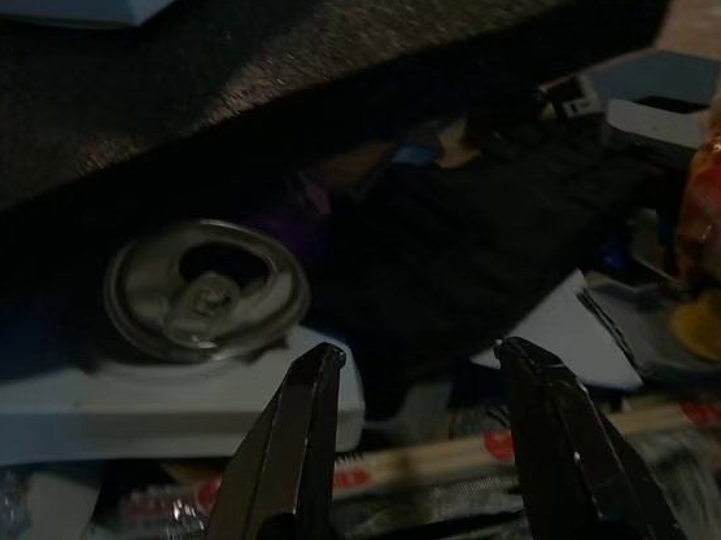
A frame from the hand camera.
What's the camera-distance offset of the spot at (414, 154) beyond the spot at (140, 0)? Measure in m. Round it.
0.13 meters
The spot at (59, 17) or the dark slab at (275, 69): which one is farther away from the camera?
The spot at (59, 17)
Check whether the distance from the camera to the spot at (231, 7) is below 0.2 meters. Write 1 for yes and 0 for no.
1
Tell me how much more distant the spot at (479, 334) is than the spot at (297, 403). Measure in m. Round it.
0.08 meters
